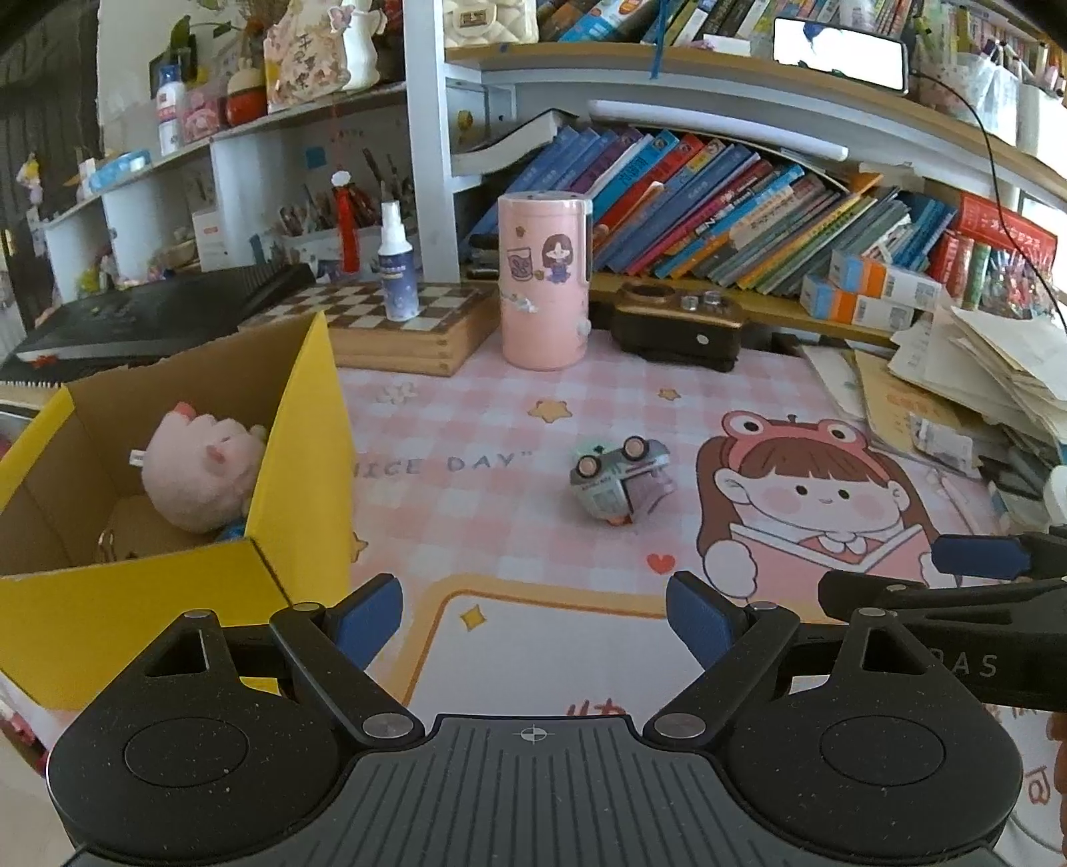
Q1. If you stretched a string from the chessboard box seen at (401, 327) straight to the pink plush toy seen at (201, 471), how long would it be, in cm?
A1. 25.0 centimeters

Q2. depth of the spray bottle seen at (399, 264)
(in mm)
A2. 422 millimeters

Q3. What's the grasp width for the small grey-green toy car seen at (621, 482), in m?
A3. 0.055 meters

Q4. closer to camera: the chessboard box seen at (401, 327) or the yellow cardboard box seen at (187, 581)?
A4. the yellow cardboard box

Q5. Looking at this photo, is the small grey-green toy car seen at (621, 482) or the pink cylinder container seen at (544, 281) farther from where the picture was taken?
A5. the pink cylinder container

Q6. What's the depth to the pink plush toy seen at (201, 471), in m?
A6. 0.243 meters

